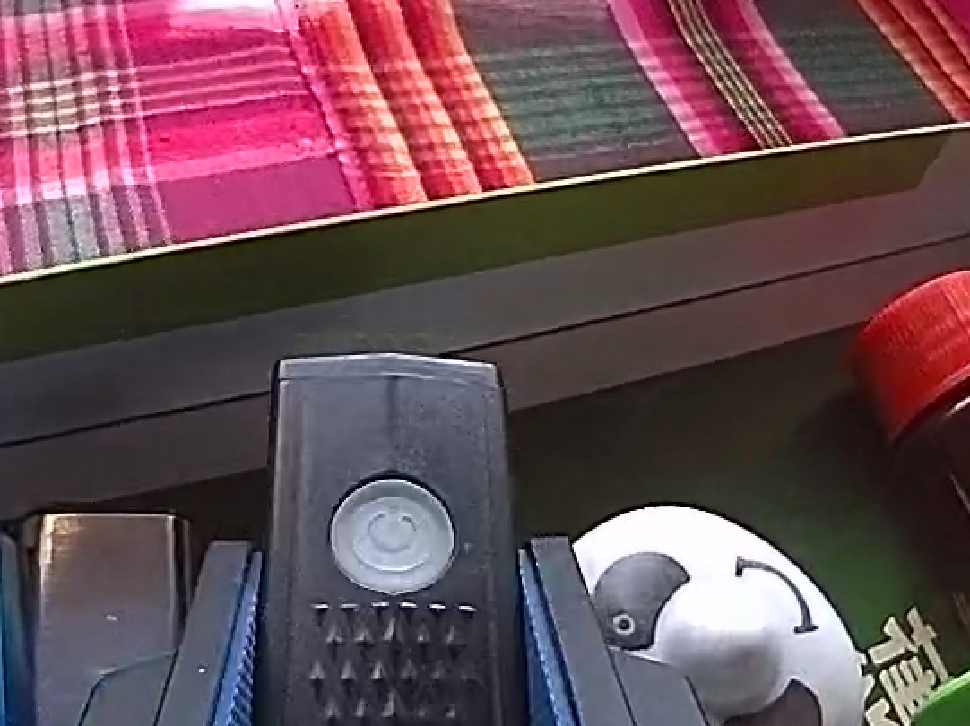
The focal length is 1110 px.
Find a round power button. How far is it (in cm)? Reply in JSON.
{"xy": [397, 538], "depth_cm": 11.4}
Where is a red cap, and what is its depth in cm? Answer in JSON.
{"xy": [944, 327], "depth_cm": 14.9}
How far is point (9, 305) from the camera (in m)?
0.125
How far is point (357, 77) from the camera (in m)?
0.206
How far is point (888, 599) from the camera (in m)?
0.151
